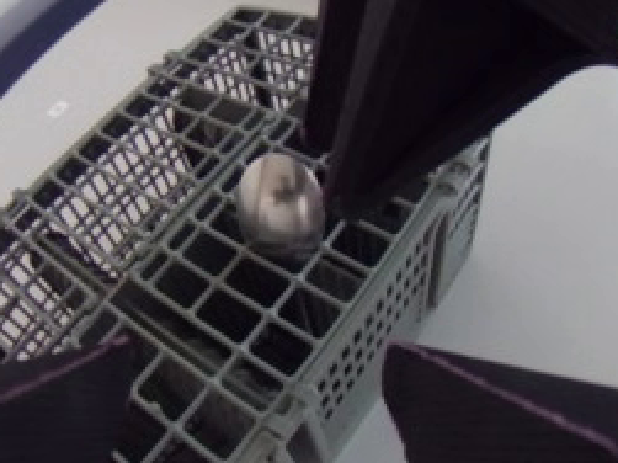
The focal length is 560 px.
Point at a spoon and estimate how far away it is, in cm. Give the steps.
Pixel: (281, 195)
Edge pixels: (278, 153), (278, 254)
Size in the image = 254 − 153 = 101 px
Actual size ≈ 3.2 cm
Distance from the camera = focal length × actual size ÷ size in the image = 560 × 3.2 ÷ 101 = 17.7 cm
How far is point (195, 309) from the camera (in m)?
0.17
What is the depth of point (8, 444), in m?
0.06
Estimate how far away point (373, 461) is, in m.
0.24
